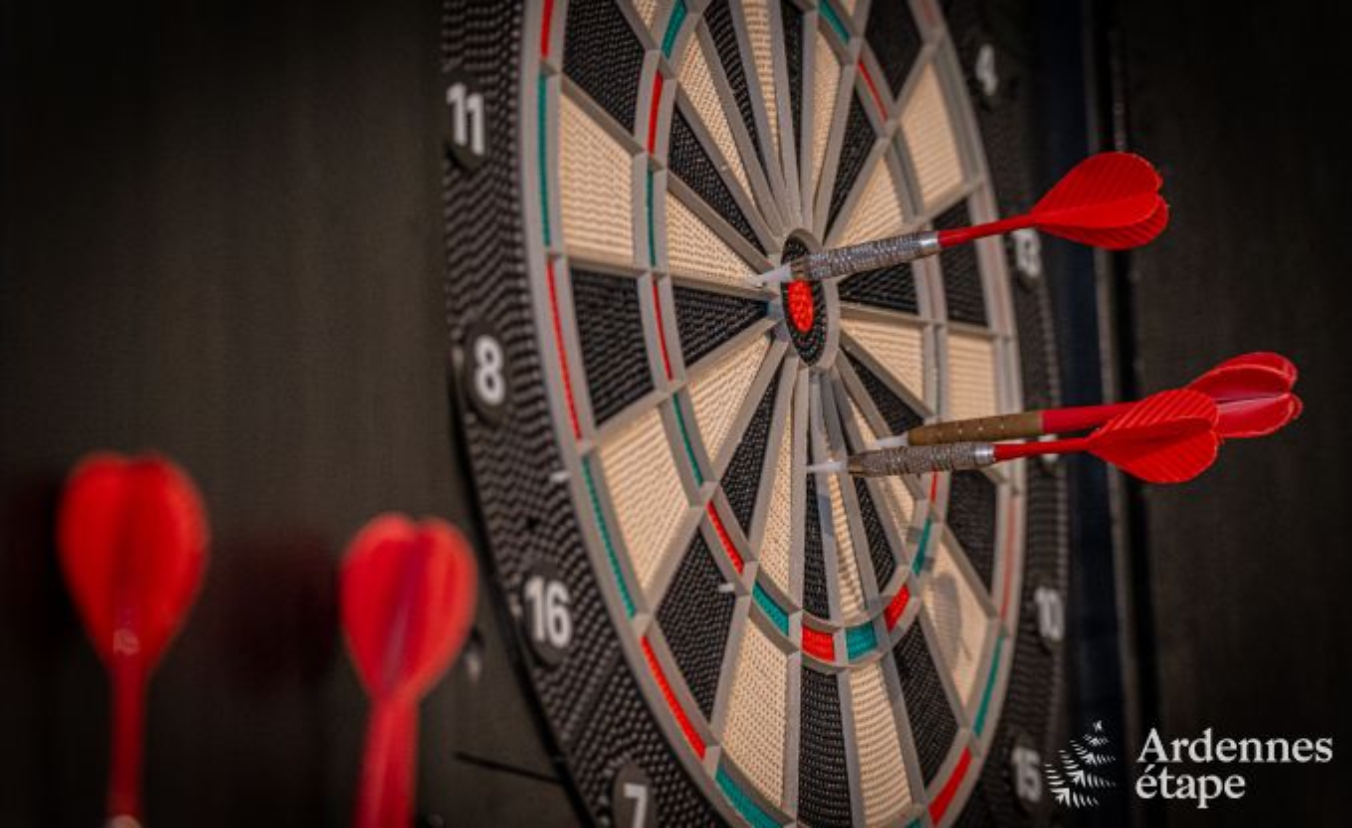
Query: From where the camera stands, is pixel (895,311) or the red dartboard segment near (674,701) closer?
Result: red dartboard segment near (674,701)
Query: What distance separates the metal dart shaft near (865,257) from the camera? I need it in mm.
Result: 825
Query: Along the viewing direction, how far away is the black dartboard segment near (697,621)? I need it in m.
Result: 0.769
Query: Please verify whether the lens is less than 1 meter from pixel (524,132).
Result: yes
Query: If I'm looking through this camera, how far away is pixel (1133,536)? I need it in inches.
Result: 40.8
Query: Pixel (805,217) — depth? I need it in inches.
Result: 33.6
